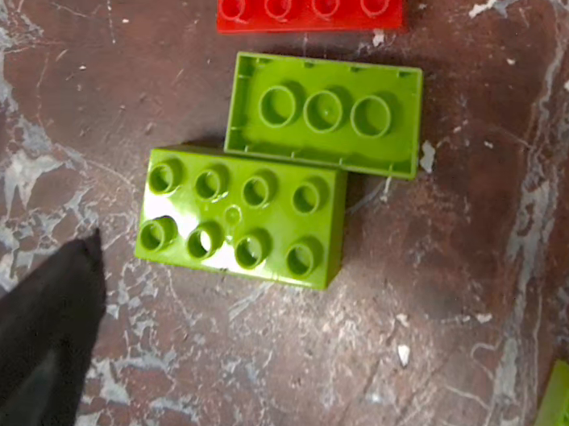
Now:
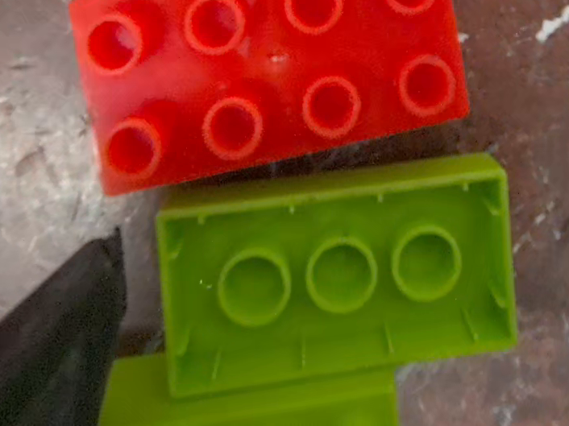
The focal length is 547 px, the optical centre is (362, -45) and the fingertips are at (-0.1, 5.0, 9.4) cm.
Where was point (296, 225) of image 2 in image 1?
[305, 75]
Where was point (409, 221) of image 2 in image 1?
[366, 88]
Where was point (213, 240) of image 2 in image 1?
[262, 72]
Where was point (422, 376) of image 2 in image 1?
[367, 211]
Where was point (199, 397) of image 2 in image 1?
[236, 155]
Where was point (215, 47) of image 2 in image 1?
out of view
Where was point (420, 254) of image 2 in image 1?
[369, 109]
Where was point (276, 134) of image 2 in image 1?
[297, 12]
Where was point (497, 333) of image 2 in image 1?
[403, 169]
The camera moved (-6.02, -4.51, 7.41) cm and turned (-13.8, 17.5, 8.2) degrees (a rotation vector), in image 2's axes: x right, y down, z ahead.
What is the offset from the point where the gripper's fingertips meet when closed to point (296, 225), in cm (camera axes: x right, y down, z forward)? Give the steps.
Same point in image 1: (305, 75)
Lens distortion: small
With the camera's turn undone = (305, 75) rotated by (13.8, -17.5, -8.2) degrees = (138, -35)
Disparity in y = -35 - 225 = -260 px
Pixels from centre = -35 - (-45) = 10 px
Depth = (focal length * move down - pixels from centre * move ahead) / disparity = (547 * (-4.51) - 10 * 7.41) / (-260) = (-2466.97 - 74.1) / (-260) = -2541.07 / (-260) = 9.8 cm
Right of the camera ≈ -1.2 cm
Down from the camera ≈ 4.5 cm
Offset = (right, down, depth) - fingertips = (-1.2, 4.5, 9.8) - (-0.1, 5.0, 9.4) = (-1.1, -0.5, 0.4) cm
Between the fingers? maybe
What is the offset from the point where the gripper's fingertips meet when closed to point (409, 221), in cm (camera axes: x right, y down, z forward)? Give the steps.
Same point in image 1: (366, 88)
Lens distortion: small
With the camera's turn undone = (366, 88) rotated by (13.8, -17.5, -8.2) degrees = (206, -34)
Disparity in y = -34 - 221 = -255 px
Pixels from centre = -34 - (-45) = 11 px
Depth = (focal length * move down - pixels from centre * move ahead) / disparity = (547 * (-4.51) - 11 * 7.41) / (-255) = (-2466.97 - 81.51) / (-255) = -2548.48 / (-255) = 10.0 cm
Right of the camera ≈ 0.9 cm
Down from the camera ≈ 4.6 cm
Offset = (right, down, depth) - fingertips = (0.9, 4.6, 10.0) - (-0.1, 5.0, 9.4) = (1.0, -0.4, 0.6) cm
Between the fingers? maybe
